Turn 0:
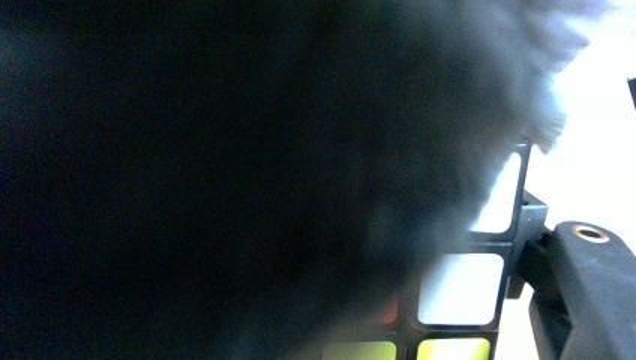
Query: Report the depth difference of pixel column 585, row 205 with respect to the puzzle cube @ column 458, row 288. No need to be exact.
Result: 0.07 meters
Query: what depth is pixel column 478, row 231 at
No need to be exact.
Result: 0.07 meters
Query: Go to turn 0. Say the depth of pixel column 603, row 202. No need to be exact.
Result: 0.14 meters
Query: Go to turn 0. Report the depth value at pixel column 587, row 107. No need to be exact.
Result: 0.16 meters
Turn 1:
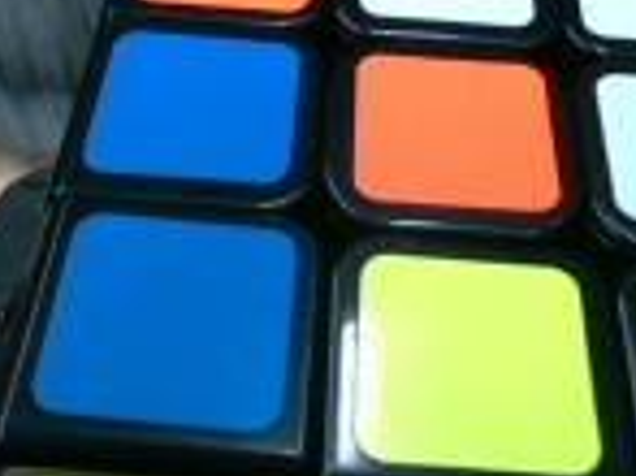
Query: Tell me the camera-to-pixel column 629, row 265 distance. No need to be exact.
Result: 0.07 meters
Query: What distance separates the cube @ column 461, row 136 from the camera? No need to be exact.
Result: 0.08 meters
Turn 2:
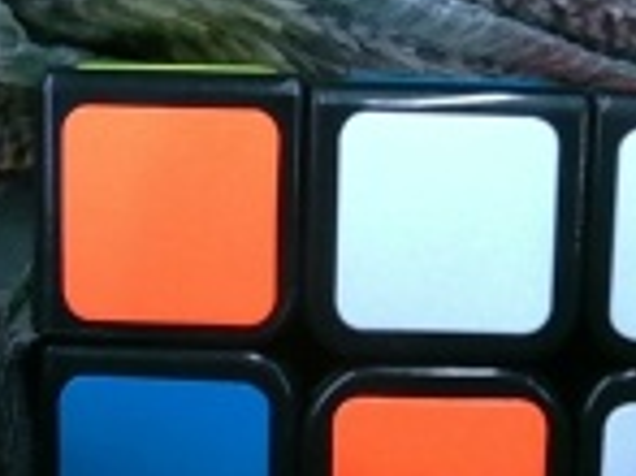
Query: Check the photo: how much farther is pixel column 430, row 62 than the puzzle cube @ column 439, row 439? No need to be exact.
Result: 0.03 meters
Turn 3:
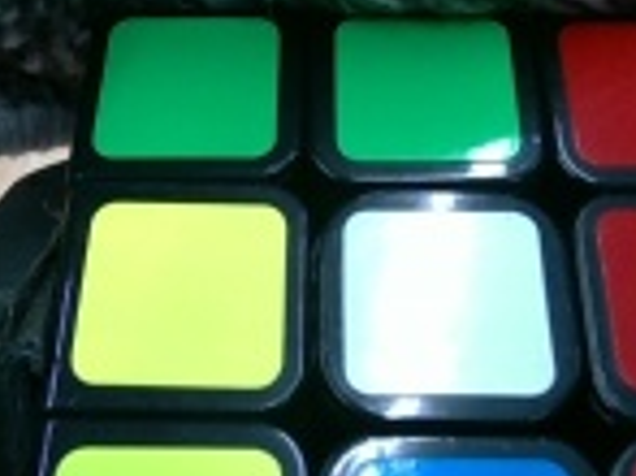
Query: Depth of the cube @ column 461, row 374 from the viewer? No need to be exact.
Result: 0.07 meters
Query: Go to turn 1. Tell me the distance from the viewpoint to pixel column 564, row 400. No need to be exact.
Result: 0.06 meters
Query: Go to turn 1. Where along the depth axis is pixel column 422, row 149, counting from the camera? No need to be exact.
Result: 0.08 meters
